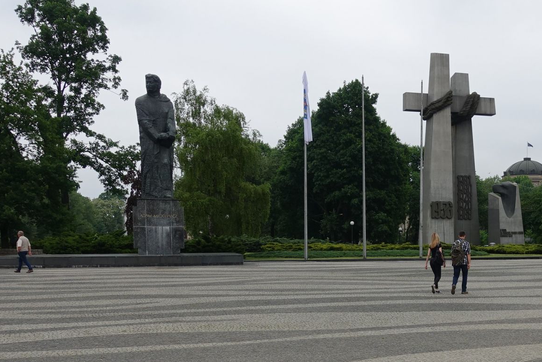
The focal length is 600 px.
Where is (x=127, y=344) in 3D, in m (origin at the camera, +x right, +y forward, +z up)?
(-1.89, 7.94, -2.16)

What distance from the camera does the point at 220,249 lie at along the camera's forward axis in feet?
95.9

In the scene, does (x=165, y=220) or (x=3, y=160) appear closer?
(x=165, y=220)

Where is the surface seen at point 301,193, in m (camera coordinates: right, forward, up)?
(2.83, 55.59, -1.15)

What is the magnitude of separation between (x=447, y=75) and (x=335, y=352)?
1492 inches

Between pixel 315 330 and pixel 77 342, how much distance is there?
3.37m

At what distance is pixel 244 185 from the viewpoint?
134ft

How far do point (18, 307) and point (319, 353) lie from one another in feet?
23.5

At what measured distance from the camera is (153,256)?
24.7 m

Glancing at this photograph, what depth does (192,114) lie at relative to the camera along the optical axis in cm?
5013

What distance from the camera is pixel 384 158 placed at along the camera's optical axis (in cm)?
5228

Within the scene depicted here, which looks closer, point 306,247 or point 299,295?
point 299,295

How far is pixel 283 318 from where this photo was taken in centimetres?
1017

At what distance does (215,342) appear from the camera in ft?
26.6

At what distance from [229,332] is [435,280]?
747 cm

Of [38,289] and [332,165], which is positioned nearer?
[38,289]

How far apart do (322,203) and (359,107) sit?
9666mm

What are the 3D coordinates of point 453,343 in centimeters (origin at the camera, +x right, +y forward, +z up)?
(243, 800, -216)

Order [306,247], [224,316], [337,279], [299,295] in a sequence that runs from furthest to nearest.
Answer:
[306,247] > [337,279] > [299,295] > [224,316]

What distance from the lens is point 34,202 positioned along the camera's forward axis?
3855 cm

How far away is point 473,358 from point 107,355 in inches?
171

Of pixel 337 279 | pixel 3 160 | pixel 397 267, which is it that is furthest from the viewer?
pixel 3 160

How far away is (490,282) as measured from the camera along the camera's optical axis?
17632mm
